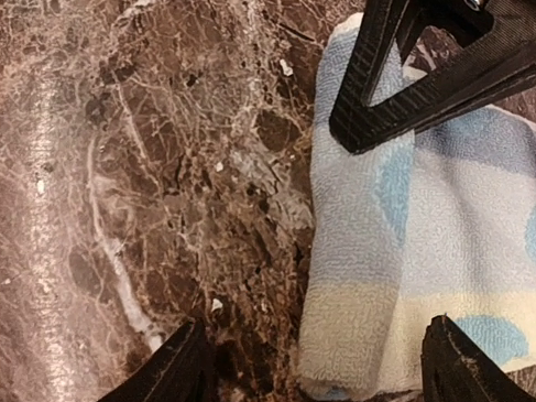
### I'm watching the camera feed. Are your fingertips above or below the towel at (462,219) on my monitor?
In the image, the fingertips are below the towel at (462,219).

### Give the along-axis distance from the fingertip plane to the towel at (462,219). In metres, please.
About 0.052m along the axis.

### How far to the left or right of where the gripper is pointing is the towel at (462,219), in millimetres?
Approximately 57mm to the right.

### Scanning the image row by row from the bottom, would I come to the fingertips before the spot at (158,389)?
No.

